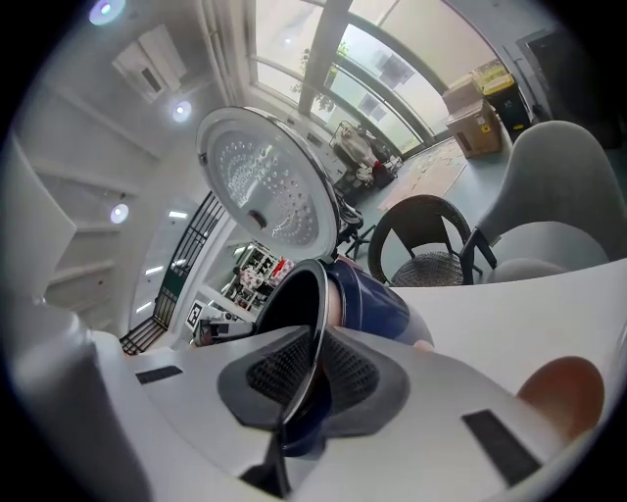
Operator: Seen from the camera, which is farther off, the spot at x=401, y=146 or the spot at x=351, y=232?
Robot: Farther: the spot at x=401, y=146
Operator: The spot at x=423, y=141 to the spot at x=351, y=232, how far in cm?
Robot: My estimate is 269 cm.
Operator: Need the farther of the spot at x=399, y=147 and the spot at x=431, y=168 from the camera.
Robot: Looks like the spot at x=399, y=147.
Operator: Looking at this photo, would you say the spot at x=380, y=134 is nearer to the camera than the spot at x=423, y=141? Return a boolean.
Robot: false
